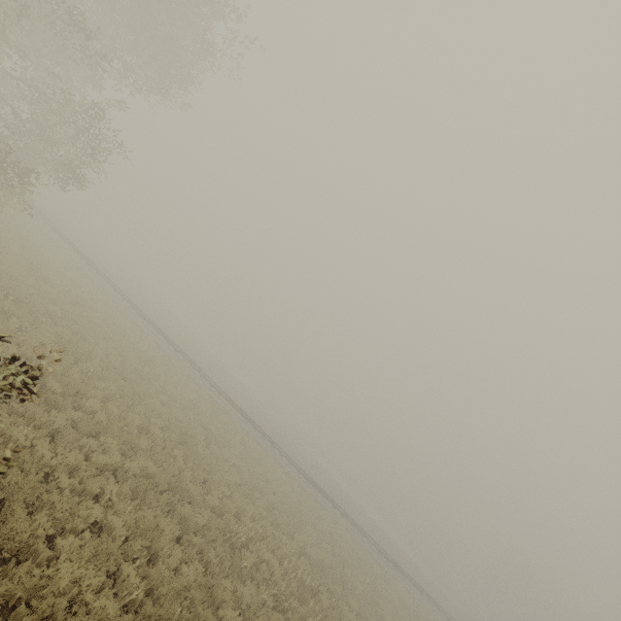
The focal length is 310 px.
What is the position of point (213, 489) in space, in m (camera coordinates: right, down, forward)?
(-3.82, 7.04, 12.19)

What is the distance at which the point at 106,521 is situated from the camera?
7104 millimetres

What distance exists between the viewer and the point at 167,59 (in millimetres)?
16974

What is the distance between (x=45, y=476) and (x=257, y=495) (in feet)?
34.2

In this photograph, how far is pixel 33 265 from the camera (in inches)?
650

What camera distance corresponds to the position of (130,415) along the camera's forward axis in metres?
11.6

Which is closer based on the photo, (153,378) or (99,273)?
(153,378)

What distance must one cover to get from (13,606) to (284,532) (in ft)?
39.9

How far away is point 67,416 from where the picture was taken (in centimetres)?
891

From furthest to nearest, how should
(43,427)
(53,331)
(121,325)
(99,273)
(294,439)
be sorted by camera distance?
1. (294,439)
2. (99,273)
3. (121,325)
4. (53,331)
5. (43,427)

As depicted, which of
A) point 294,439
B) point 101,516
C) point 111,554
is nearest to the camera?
point 111,554

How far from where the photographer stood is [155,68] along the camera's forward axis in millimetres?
17051

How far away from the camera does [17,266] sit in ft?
47.2

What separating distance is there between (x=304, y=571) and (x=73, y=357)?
1228cm

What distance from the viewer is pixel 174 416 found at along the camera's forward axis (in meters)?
15.5

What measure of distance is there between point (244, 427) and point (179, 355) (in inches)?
333

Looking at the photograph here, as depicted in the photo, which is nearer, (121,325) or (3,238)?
(3,238)
